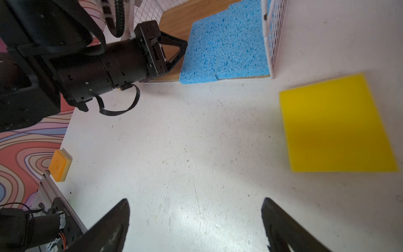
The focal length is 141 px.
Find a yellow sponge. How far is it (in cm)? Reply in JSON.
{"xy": [334, 124], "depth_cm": 13.4}
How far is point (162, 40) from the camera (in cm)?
23.5
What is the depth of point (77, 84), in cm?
17.1
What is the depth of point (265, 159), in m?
0.182
